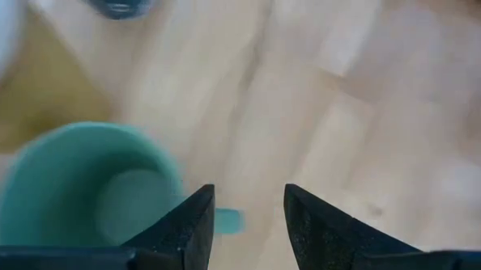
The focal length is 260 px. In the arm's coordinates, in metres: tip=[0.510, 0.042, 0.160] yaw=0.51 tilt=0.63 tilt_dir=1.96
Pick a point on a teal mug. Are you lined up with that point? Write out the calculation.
Teal mug: pixel (98, 213)
Where the gripper would land if it went straight down: (221, 209)
Offset right in the picture ~ -0.104 m
Offset up in the picture ~ -0.005 m
Picture right, in the arm's axes = (cos(yaw), sin(yaw)) = (cos(0.51), sin(0.51)) = (0.873, 0.488)
Picture up, in the arm's axes = (-sin(yaw), cos(yaw)) = (-0.488, 0.873)
Move = offset right * picture right + offset up * picture up = -0.104 * (0.873, 0.488) + (-0.005) * (-0.488, 0.873) = (-0.088, -0.055) m
New position = tip + move = (0.510, 0.042) + (-0.088, -0.055) = (0.422, -0.013) m
Length of the move = sqrt((-0.088)**2 + (-0.055)**2) = 0.104 m
Lined up (within 0.02 m)? 0.104 >= 0.02, so no
